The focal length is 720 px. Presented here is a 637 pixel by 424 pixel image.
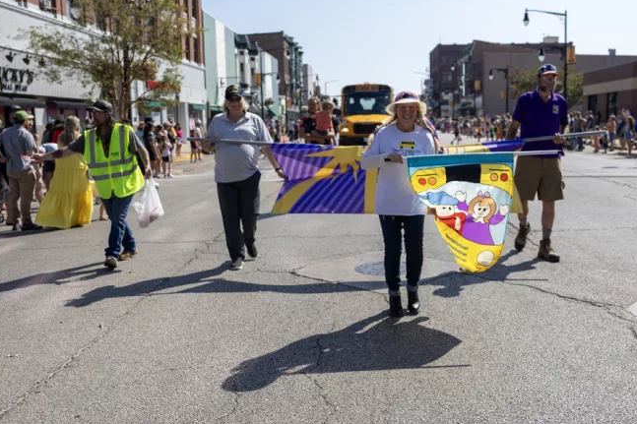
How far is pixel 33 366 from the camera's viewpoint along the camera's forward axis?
191 inches

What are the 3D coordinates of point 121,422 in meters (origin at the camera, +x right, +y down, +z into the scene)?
(-1.02, 1.10, 3.88)

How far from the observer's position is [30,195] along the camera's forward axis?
11.3 metres

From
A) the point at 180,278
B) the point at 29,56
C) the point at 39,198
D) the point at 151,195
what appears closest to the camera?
the point at 180,278

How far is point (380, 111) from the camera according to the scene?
104 feet

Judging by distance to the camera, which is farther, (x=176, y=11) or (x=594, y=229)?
(x=176, y=11)

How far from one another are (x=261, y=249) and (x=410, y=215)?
354cm

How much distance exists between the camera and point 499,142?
7.22 meters

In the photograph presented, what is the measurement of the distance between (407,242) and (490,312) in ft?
2.82

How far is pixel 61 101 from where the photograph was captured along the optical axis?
106ft

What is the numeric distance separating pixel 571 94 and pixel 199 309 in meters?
71.6

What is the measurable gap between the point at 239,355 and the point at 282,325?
702mm

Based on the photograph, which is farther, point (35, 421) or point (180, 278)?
point (180, 278)

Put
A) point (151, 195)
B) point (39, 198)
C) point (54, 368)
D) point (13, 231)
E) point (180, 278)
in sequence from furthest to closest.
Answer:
point (39, 198), point (13, 231), point (151, 195), point (180, 278), point (54, 368)

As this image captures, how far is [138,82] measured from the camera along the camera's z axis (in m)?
38.3

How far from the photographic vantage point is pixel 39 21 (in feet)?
93.8

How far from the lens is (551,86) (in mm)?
7306

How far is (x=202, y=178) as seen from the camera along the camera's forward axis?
21067mm

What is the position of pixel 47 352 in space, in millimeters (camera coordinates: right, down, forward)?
(-1847, 962, 5106)

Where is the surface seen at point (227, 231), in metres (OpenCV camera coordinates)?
(-0.95, 0.21, 7.73)

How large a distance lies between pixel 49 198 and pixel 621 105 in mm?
61188

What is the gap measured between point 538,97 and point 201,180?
13957 millimetres
